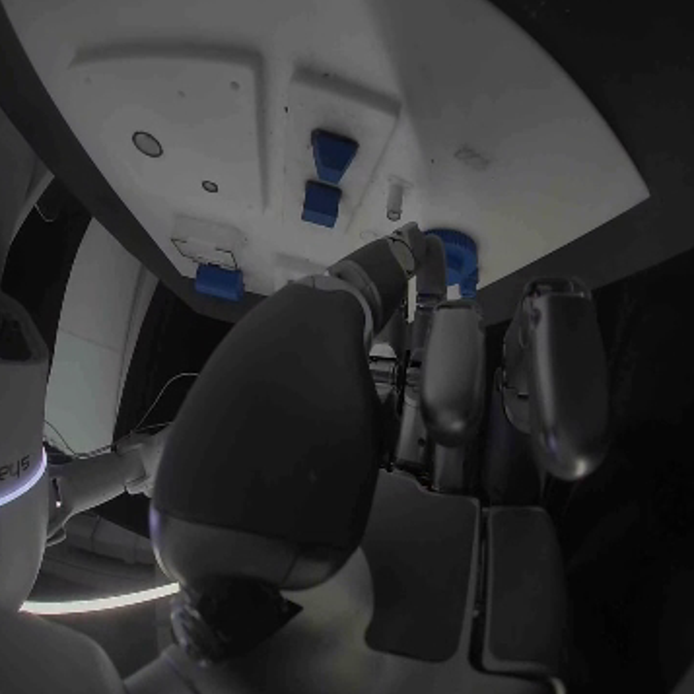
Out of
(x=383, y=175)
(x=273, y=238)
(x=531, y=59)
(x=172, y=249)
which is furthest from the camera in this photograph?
(x=172, y=249)

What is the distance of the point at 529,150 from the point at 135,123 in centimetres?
23.2

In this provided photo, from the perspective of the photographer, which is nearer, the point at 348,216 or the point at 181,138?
the point at 181,138

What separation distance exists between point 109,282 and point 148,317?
0.405 meters

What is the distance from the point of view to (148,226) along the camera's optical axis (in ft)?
0.827

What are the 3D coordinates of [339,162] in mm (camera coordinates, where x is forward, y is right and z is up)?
(116, -4, 72)

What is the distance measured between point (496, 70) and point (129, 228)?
41.8cm

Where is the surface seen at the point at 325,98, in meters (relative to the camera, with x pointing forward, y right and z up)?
(0.097, -0.009, 0.089)

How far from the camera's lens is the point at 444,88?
0.298 ft

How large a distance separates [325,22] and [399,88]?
0.134 feet

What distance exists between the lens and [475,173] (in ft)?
0.433

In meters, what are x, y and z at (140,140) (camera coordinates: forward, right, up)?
(0.121, -0.137, 0.106)

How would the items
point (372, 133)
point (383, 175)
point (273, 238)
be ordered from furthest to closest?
1. point (273, 238)
2. point (383, 175)
3. point (372, 133)

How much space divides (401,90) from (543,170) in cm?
9.0

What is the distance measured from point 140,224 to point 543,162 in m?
0.406

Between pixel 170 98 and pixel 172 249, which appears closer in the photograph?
pixel 170 98

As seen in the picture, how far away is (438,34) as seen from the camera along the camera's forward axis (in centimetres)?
7.0

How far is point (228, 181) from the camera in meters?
0.159

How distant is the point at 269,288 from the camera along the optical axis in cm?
38.1

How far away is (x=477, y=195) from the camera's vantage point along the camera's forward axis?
14.6 cm

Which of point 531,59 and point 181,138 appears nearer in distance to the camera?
point 531,59

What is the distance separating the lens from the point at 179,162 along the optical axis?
142mm

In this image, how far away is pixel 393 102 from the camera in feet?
0.338
